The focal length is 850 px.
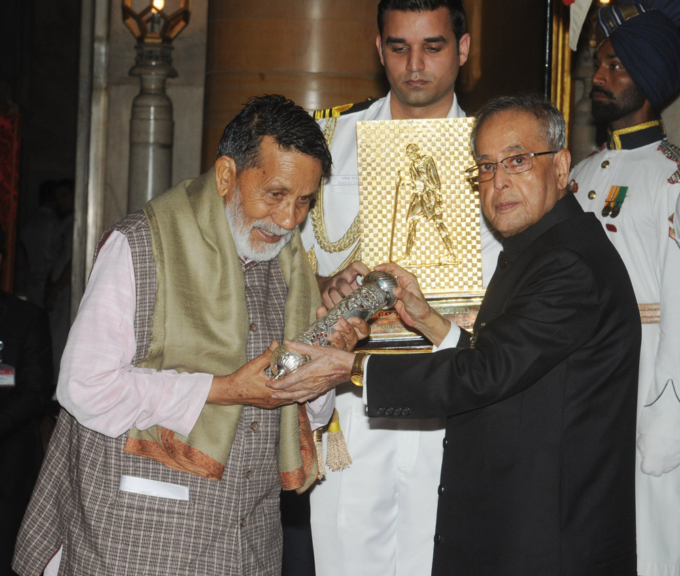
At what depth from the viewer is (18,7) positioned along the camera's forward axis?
9.77 meters

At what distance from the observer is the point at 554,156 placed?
2600mm

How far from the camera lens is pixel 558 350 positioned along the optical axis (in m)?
2.37

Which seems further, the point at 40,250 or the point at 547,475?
the point at 40,250

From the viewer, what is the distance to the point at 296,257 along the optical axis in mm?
2805

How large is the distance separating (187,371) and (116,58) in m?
5.63

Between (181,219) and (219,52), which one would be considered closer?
(181,219)

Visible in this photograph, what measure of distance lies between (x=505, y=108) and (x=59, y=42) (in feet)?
35.5

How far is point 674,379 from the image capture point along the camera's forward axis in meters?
3.62

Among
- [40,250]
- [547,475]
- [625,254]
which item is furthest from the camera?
[40,250]

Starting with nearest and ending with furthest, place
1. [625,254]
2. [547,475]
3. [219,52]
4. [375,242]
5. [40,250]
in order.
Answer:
[547,475] → [375,242] → [625,254] → [219,52] → [40,250]

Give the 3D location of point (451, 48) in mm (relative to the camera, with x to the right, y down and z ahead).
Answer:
(448, -959, 3385)

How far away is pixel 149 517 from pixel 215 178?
101cm

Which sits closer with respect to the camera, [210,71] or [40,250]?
[210,71]

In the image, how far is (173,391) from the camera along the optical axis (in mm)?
2342

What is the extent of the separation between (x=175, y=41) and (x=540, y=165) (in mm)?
5591

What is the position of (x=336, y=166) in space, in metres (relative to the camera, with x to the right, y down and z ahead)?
(-0.02, -0.51, 3.55)

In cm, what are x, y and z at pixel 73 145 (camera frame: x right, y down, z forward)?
(-389, -208, 1234)

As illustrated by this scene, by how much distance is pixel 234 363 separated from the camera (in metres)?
2.47

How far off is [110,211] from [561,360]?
5.65m

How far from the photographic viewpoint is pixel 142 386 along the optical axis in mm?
2311

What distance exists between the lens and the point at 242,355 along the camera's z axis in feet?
8.18

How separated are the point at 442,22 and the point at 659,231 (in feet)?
4.49
